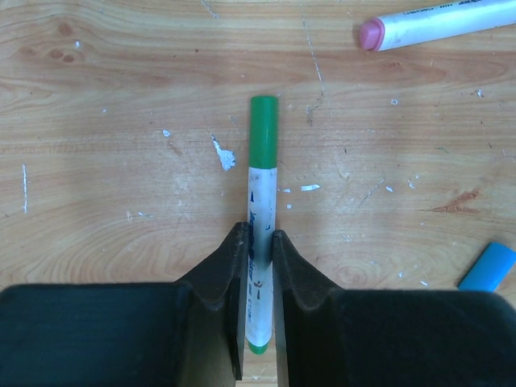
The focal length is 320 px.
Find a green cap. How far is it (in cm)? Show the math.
Pixel: (264, 105)
Endpoints: (262, 168), (264, 96)
Size in the image = √((264 - 262)² + (168 - 96)²) = 72 px
Real size ≈ 3.0 cm
Distance = focal length × real size / size in the image = 320 × 3.0 / 72 = 13.3 cm
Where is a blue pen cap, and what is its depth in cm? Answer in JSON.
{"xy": [493, 265], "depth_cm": 15.1}
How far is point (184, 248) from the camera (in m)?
0.153
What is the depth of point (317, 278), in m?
0.087
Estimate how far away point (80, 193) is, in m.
0.146
